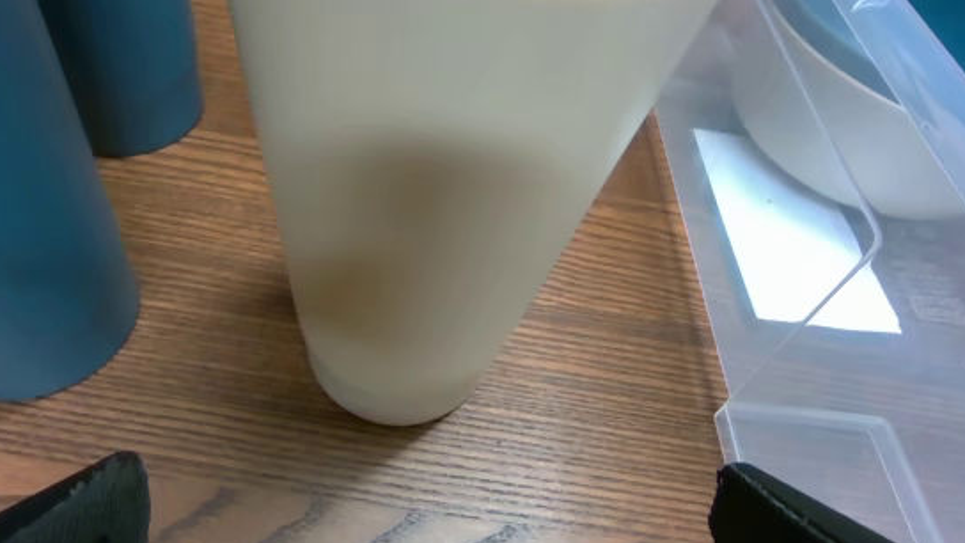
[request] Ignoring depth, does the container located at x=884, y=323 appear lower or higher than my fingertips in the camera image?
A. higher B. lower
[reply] A.
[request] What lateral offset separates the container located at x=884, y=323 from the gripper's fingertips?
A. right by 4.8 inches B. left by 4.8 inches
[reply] A.
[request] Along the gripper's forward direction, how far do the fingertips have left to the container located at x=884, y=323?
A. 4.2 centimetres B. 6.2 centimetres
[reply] B.
